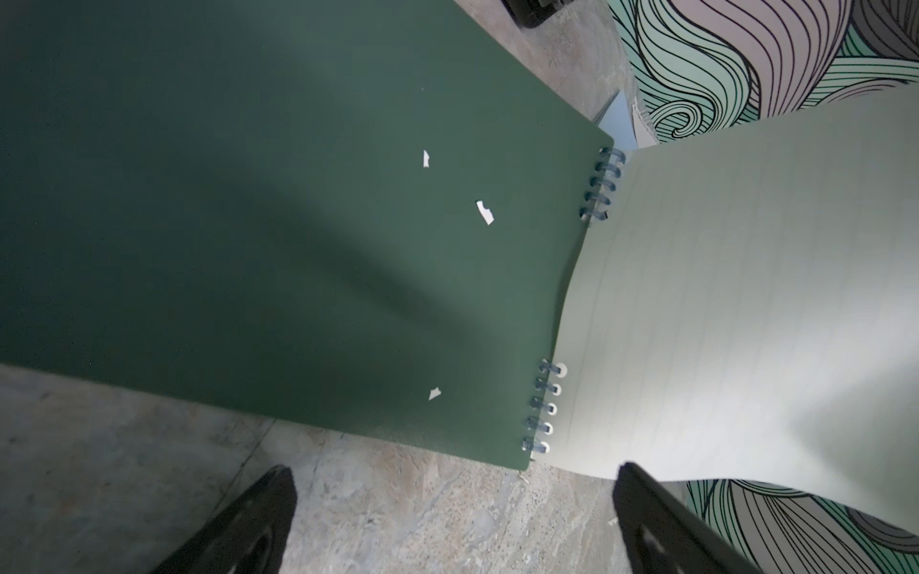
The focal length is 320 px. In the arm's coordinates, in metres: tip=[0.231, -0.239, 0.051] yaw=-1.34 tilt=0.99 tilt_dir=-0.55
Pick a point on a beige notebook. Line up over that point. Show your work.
Beige notebook: at (738, 343)
Going straight down, the gripper lands at: (373, 445)
Error right in the image ~ 0.120 m
Error up in the image ~ 0.037 m
Image right, in the arm's axes = (cos(yaw), sin(yaw)) = (cos(-1.34), sin(-1.34)) = (0.229, -0.973)
Image up, in the arm's axes = (-sin(yaw), cos(yaw)) = (0.973, 0.229)
Move = error right * image right + error up * image up = 0.120 * (0.229, -0.973) + 0.037 * (0.973, 0.229) = (0.063, -0.108) m
Goal = tip + move = (0.231, -0.239) + (0.063, -0.108) = (0.294, -0.347) m
Distance to move = sqrt(0.063**2 + (-0.108)**2) = 0.125 m
Lined up already (within 0.02 m)? 0.125 >= 0.02, so no
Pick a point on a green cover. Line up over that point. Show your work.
Green cover: at (240, 254)
Going straight down, the gripper lands at: (373, 445)
Error right in the image ~ -0.049 m
Error up in the image ~ 0.061 m
Image right, in the arm's axes = (cos(yaw), sin(yaw)) = (cos(-1.34), sin(-1.34)) = (0.229, -0.973)
Image up, in the arm's axes = (-sin(yaw), cos(yaw)) = (0.973, 0.229)
Move = error right * image right + error up * image up = -0.049 * (0.229, -0.973) + 0.061 * (0.973, 0.229) = (0.048, 0.062) m
Goal = tip + move = (0.231, -0.239) + (0.048, 0.062) = (0.279, -0.177) m
Distance to move = sqrt(0.048**2 + 0.062**2) = 0.078 m
Lined up already (within 0.02 m)? 0.078 >= 0.02, so no
